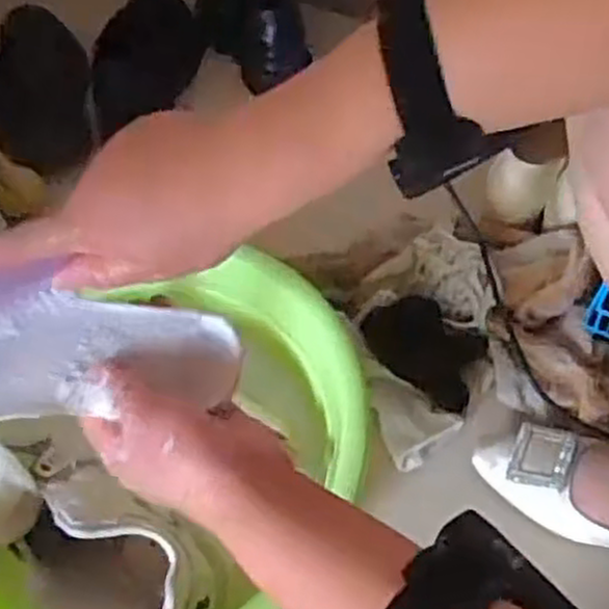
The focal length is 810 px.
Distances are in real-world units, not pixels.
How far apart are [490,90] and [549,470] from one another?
0.408 m

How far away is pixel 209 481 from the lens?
0.367 metres

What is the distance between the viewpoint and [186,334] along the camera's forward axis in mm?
445

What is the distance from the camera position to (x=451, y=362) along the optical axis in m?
0.745

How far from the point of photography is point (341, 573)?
337mm

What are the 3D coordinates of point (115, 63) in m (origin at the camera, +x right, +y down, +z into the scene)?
(-0.249, -0.315, 1.063)

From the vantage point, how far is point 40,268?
418mm

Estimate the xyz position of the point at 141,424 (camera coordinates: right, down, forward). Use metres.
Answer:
(-0.079, 0.059, 0.387)

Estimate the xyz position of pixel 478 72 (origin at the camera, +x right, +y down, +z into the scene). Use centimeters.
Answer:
(6.6, -8.9, 31.4)

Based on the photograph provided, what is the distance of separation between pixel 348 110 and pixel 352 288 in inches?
18.03

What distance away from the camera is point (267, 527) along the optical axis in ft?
1.156

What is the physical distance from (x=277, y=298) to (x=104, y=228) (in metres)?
0.269

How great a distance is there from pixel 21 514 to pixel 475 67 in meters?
0.451

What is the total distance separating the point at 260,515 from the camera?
35.6 cm

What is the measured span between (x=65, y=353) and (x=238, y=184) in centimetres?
14.7

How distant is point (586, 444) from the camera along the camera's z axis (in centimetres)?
67.0

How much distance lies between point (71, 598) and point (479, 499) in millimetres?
342

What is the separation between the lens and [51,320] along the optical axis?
439mm
